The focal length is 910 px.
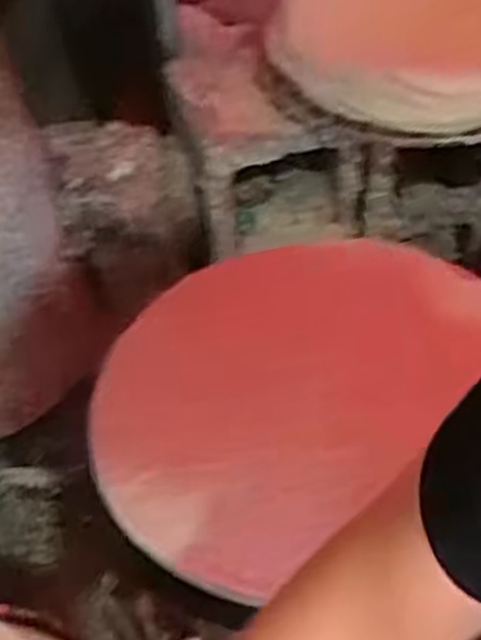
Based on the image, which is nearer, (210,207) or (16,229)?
(16,229)

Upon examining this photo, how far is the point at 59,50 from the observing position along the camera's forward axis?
1770mm

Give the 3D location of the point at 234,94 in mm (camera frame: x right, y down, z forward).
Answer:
(-5, -253, 1096)

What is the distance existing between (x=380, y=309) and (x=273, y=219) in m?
0.415

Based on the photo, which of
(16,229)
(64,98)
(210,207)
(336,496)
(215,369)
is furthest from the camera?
(64,98)

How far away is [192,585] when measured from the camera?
620mm

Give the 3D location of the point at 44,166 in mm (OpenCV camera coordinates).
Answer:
(-223, -171, 1089)

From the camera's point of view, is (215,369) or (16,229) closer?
(215,369)

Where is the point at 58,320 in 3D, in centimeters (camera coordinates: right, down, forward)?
(-21.9, 0.4, 111.9)

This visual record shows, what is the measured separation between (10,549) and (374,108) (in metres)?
0.922

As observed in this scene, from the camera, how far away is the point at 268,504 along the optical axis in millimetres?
656

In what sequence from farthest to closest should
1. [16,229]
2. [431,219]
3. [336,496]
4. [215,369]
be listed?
[431,219]
[16,229]
[215,369]
[336,496]

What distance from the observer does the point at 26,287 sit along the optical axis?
1.063m

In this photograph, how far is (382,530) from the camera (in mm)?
366

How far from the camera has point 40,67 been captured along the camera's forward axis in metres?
1.769

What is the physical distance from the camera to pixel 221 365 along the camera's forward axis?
78.2 centimetres

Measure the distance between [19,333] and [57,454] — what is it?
0.237 meters

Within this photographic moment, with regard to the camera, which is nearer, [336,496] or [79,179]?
[336,496]

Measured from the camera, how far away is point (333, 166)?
1175mm

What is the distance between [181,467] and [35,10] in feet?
3.811

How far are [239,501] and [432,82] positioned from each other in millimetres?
578

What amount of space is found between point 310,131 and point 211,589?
24.31 inches

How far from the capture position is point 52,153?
112.4 cm
